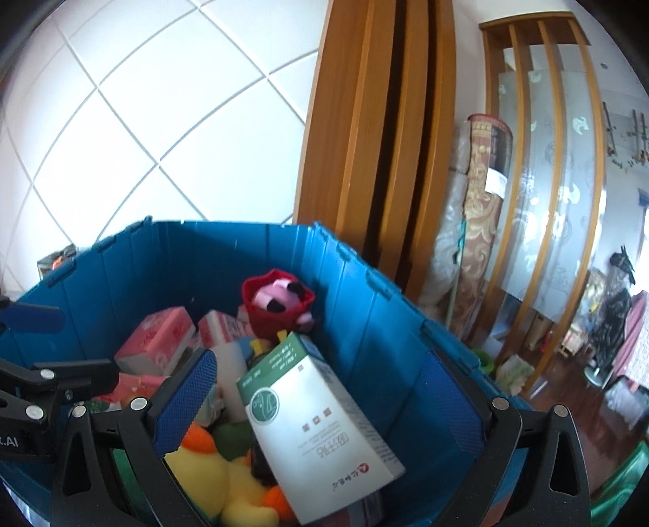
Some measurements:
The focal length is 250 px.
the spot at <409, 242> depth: 705mm
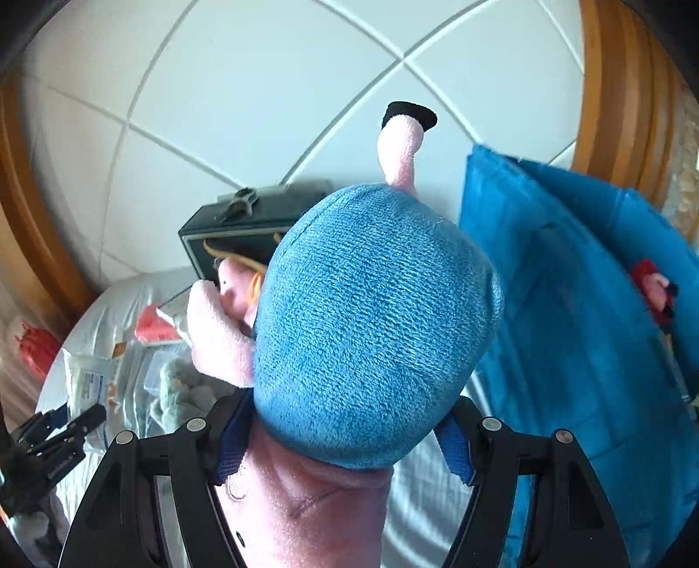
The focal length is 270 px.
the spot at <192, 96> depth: 315mm
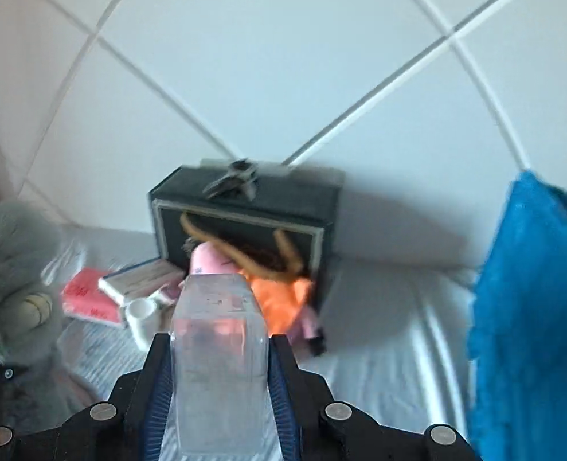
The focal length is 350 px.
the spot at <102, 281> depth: 481mm
